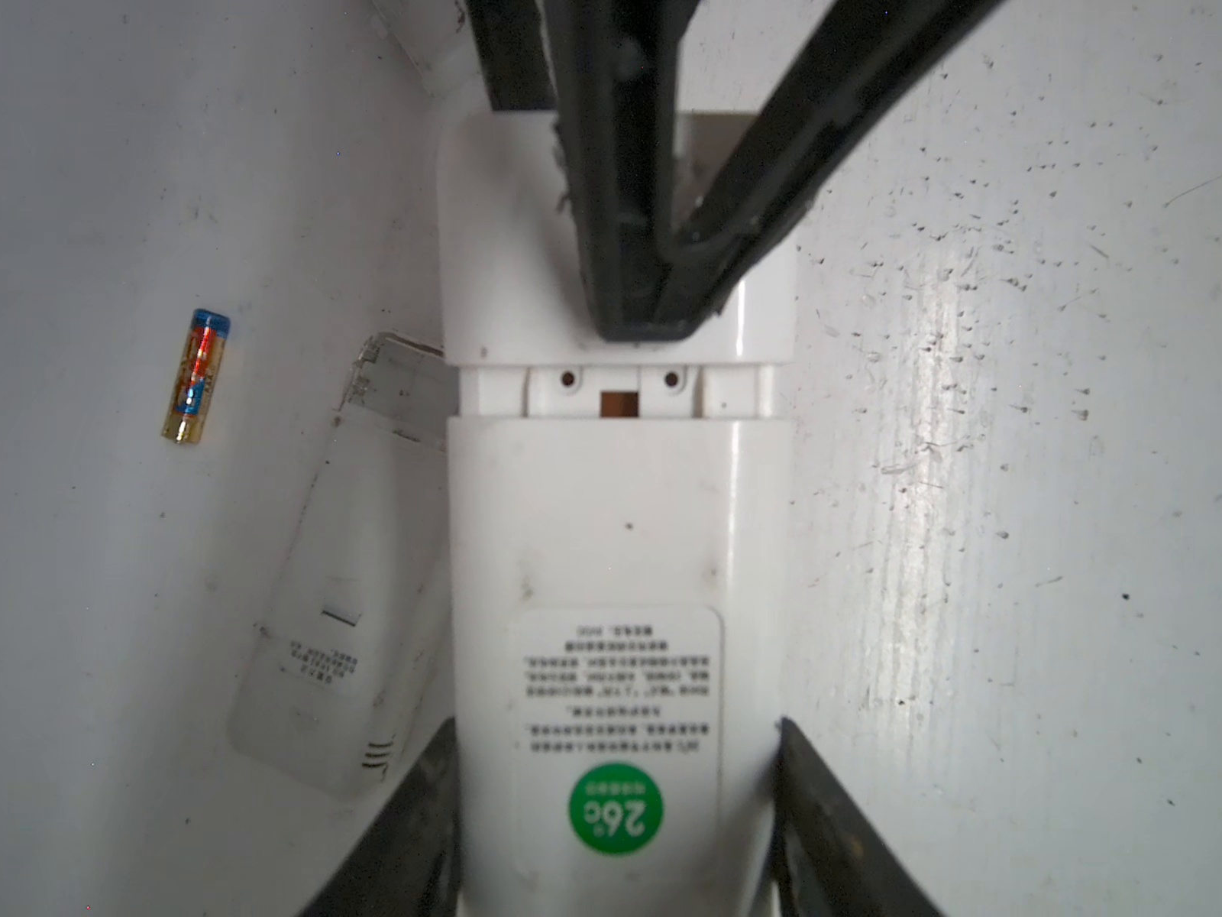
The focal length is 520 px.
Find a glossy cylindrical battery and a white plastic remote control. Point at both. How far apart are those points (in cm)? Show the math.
Glossy cylindrical battery: at (196, 376), depth ≈ 17.4 cm
White plastic remote control: at (616, 517), depth ≈ 7.7 cm
Difference in the image plane ≈ 14.5 cm
Depth difference = 17.4 - 7.7 = 9.7 cm
Total distance = sqrt(difference in the image plane^2 + depth difference^2) = sqrt(14.5^2 + 9.7^2) = 17.4 cm
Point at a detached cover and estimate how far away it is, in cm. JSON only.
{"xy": [337, 605], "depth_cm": 15.6}
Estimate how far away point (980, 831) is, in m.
0.153
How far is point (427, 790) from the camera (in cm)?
7.6
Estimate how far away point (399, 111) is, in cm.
18.2
